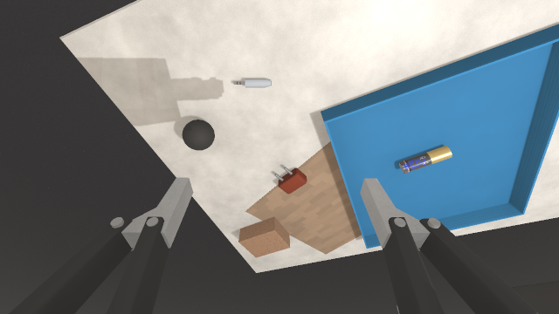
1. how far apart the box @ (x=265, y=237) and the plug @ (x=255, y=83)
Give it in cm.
About 27.6 cm.
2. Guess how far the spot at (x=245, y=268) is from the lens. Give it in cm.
About 217.6 cm.
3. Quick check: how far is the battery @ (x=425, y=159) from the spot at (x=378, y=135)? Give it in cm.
About 7.8 cm.
